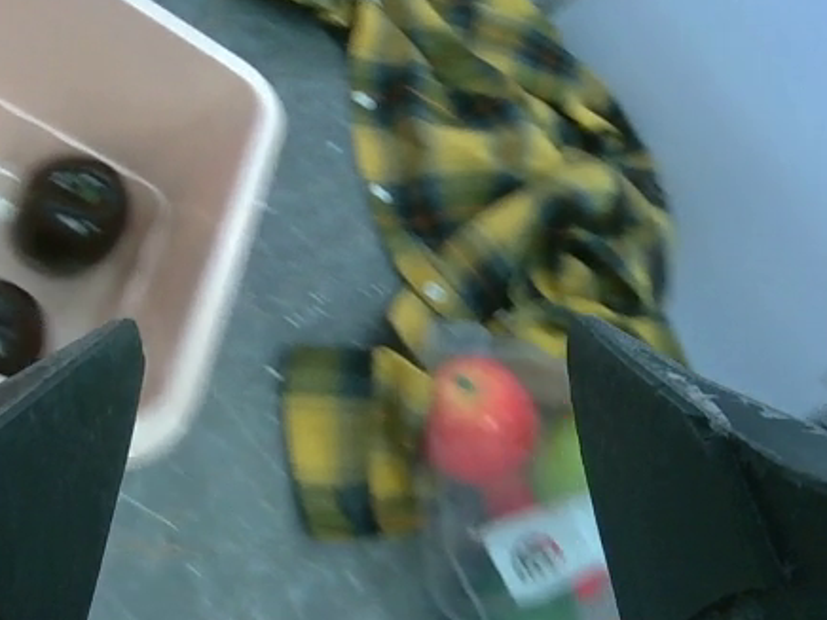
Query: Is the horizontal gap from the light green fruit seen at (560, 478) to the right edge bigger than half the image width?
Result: no
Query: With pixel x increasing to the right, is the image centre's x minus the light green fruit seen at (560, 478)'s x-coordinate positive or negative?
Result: negative
